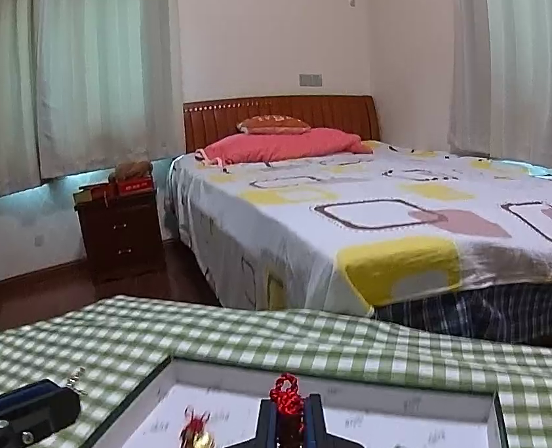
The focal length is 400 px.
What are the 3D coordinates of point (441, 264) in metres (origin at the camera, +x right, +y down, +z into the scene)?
(0.256, 0.055, 0.586)

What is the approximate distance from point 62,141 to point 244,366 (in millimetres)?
2223

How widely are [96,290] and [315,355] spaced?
1931mm

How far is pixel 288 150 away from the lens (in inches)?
84.34

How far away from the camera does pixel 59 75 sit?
6.671ft

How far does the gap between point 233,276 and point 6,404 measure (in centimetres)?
95.4

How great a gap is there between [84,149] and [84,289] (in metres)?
0.833

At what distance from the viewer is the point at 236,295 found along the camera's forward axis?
1100mm

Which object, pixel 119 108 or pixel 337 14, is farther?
pixel 337 14

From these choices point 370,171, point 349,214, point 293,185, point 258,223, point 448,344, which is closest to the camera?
point 448,344

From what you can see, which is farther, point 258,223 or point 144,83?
point 144,83

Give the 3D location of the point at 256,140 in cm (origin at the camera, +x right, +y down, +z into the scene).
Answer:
(-10.7, -46.8, 220.3)

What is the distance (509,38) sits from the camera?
1.526 m

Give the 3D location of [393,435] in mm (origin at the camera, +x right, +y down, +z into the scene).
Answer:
(101, 176, 295)

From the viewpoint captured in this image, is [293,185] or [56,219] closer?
[293,185]

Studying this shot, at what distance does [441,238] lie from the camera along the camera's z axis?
0.621m

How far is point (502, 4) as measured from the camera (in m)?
1.497

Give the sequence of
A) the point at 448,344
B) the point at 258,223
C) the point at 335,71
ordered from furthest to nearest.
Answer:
the point at 335,71 > the point at 258,223 > the point at 448,344

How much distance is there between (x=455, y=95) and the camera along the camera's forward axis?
6.433ft

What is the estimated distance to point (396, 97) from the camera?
102.64 inches

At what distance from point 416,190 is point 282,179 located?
486 millimetres

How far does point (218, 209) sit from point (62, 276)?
1.638 metres

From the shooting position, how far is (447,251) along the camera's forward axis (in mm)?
592
